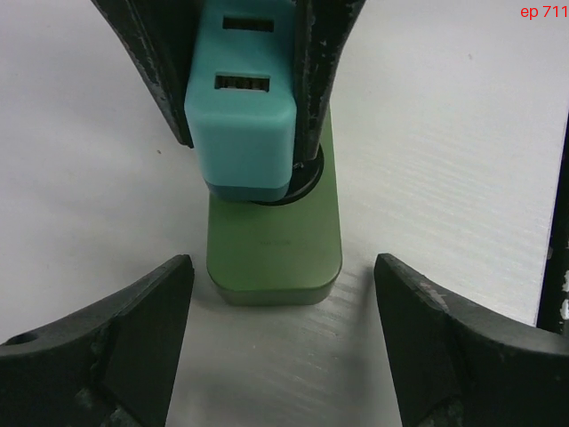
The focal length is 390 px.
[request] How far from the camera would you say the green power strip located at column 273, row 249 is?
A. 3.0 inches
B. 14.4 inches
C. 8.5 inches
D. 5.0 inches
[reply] D
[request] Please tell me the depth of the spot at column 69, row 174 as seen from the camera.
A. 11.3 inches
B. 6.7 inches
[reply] B
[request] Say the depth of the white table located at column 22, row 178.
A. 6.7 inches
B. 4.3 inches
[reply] A
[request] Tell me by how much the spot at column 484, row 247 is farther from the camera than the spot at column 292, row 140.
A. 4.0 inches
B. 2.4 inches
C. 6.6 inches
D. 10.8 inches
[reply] B
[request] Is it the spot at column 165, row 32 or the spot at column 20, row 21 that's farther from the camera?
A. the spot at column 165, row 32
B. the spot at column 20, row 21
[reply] B
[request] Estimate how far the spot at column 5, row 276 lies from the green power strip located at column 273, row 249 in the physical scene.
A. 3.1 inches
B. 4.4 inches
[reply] B
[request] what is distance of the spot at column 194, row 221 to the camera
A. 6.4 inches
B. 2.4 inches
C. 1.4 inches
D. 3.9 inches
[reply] A
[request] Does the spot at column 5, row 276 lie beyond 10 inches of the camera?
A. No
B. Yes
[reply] A
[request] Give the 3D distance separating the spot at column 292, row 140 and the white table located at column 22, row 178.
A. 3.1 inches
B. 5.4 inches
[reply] B
